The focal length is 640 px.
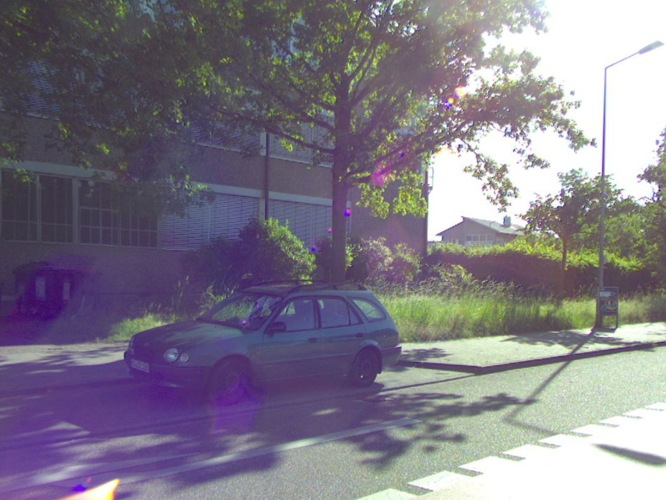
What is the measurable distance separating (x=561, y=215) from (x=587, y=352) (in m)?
12.5

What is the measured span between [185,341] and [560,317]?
15.2 metres

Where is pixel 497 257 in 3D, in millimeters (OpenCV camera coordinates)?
(7360, 365, 29611)

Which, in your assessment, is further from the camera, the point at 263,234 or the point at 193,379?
the point at 263,234

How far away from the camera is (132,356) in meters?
7.82

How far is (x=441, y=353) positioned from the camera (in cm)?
1235

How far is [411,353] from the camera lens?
12.1m

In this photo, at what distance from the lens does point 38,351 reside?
1002 centimetres

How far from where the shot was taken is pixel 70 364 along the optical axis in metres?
9.11

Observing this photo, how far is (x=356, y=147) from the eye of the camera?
50.7ft

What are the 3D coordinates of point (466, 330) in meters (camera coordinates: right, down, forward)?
(3.33, 1.96, 16.37)

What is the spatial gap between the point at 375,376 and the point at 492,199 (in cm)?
1152

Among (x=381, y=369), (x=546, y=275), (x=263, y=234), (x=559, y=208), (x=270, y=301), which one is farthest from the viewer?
(x=546, y=275)

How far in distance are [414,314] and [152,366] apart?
32.2ft

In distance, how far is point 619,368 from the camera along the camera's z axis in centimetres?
1168

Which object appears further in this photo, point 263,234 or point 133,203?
point 263,234

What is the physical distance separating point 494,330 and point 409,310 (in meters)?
2.45

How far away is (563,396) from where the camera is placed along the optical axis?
28.9ft

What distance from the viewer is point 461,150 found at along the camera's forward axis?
1909 cm

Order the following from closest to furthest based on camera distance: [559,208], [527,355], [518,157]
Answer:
1. [527,355]
2. [518,157]
3. [559,208]

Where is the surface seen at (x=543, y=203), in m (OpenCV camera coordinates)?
(8.02, -1.69, 25.41)

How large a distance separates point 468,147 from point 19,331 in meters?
13.1

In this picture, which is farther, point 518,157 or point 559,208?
point 559,208
